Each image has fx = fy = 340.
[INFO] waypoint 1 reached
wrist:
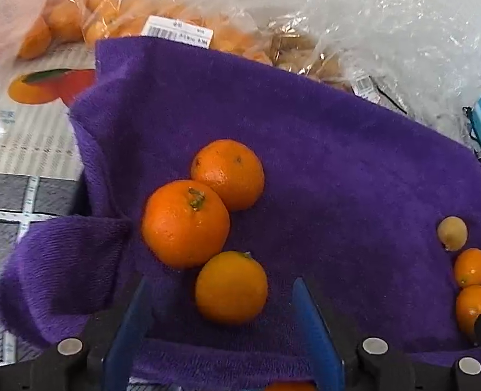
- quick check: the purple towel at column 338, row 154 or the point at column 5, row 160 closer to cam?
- The point at column 5, row 160
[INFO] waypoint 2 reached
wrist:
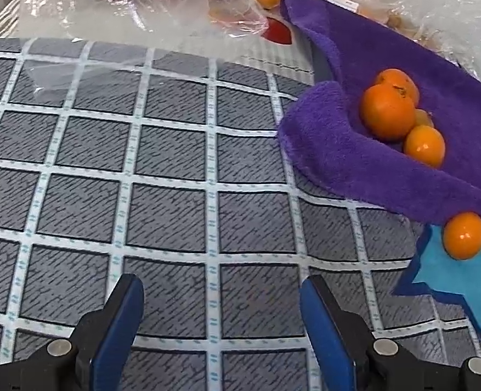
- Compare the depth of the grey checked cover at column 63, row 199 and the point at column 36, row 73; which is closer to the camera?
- The grey checked cover at column 63, row 199
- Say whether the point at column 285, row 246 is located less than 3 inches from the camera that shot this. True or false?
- False
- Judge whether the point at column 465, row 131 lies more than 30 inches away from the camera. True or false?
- False
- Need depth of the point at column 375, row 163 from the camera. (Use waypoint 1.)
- 10.6 inches
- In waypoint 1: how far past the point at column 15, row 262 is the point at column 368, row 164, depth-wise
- 5.8 inches
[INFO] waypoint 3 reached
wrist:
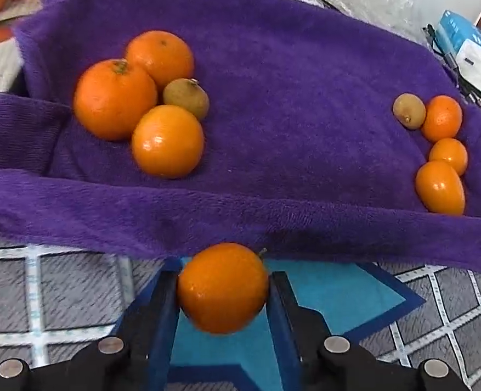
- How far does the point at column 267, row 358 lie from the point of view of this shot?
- 5.2 inches
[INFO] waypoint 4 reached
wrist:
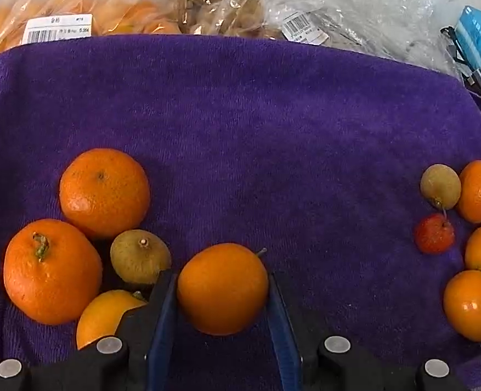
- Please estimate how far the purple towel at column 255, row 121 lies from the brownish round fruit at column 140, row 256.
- 4.4 inches
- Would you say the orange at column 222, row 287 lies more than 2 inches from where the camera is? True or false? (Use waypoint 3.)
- True
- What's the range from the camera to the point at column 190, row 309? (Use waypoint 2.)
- 5.3 inches
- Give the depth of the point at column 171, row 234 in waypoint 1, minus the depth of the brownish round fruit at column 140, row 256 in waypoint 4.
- 0.8 inches
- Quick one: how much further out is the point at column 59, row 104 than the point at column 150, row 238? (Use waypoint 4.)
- 1.6 inches
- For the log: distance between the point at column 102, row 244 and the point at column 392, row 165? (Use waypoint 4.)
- 6.8 inches
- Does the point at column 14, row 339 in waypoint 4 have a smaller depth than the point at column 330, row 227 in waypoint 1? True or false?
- True
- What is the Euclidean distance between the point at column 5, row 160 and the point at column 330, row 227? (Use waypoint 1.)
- 8.2 inches
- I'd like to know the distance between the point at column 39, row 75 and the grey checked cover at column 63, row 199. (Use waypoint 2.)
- 3.5 inches
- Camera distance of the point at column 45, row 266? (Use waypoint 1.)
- 4.4 inches
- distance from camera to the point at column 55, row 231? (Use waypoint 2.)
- 5.2 inches
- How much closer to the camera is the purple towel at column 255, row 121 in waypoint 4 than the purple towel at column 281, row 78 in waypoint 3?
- 1.2 inches
